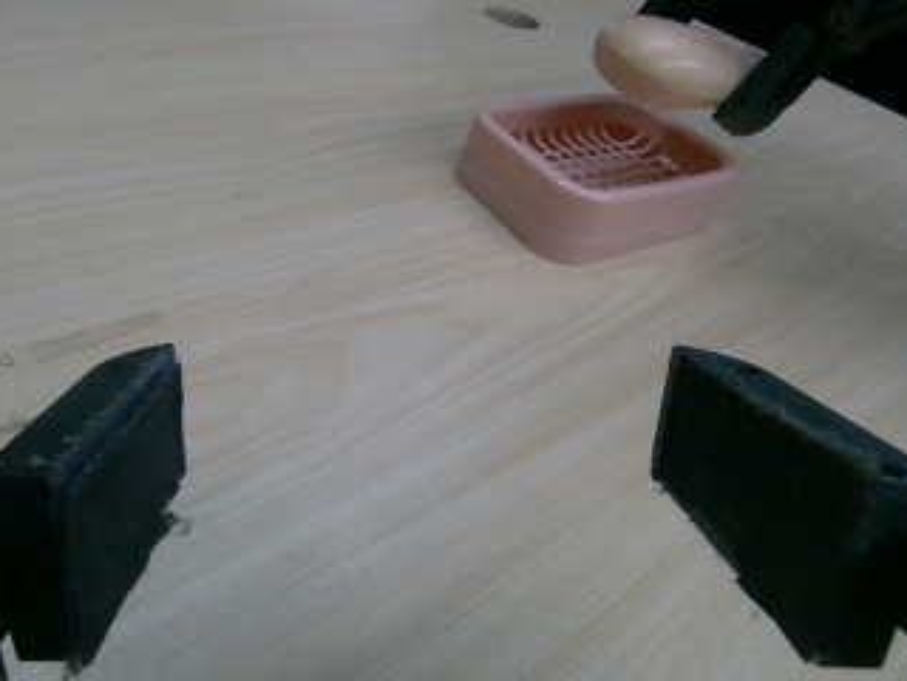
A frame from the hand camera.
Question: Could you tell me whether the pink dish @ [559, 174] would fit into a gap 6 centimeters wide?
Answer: no

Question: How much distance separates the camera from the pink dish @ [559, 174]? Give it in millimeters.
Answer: 257 millimeters

